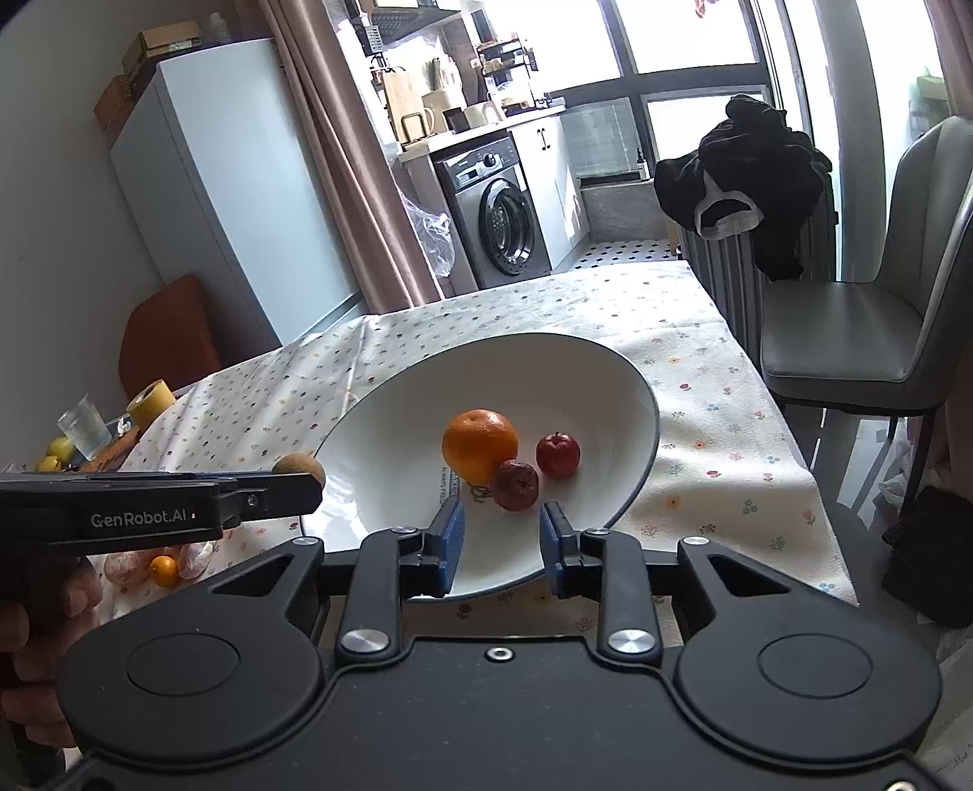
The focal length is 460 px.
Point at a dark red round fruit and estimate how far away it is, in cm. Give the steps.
Pixel: (559, 451)
Endpoints: (558, 432), (558, 478)
Apparent size = 478 - 432 = 46 px
Physical size ≈ 2.4 cm
Distance = focal length · physical size / apparent size = 460 · 2.4 / 46 = 24.0 cm
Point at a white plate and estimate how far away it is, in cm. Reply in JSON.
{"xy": [387, 471], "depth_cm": 28.6}
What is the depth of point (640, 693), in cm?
4.6
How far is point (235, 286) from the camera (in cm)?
97.5
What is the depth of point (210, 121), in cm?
77.3
